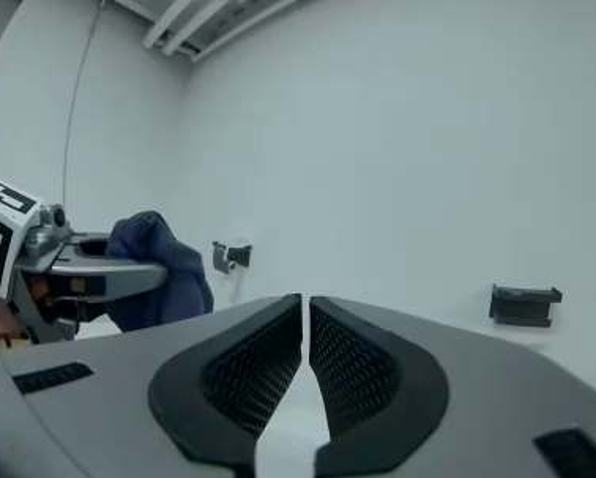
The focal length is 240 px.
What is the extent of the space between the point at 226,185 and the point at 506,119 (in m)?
1.255

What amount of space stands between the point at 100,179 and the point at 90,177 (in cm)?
6.7

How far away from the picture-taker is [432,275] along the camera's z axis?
65.8 centimetres

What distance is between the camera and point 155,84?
1.487 meters

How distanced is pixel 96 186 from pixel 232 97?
44.61 inches

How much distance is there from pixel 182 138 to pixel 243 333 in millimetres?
1930

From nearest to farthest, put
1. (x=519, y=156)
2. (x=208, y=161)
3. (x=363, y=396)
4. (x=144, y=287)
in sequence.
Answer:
(x=363, y=396) → (x=144, y=287) → (x=519, y=156) → (x=208, y=161)

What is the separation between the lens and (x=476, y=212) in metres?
0.577

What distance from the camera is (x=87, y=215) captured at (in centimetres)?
134.2

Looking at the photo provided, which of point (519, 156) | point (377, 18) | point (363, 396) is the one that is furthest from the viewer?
point (377, 18)

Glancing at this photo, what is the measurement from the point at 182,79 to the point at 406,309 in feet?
7.393

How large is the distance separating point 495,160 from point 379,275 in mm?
498

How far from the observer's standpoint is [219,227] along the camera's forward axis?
125.7 centimetres

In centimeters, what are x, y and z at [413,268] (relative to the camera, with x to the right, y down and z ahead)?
(34.7, 10.1, 69.2)

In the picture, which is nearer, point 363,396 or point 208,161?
point 363,396

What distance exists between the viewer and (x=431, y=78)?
2.034 feet

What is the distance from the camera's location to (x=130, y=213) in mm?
1559

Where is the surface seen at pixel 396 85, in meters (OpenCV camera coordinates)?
(0.359, -0.535, 0.695)

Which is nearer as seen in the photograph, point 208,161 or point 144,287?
point 144,287

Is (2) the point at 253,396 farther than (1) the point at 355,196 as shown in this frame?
No

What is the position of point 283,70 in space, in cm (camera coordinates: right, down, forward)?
(-8.6, -86.1, 102.7)

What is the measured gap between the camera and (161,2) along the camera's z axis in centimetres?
112.0

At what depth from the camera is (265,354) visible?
0.094 metres
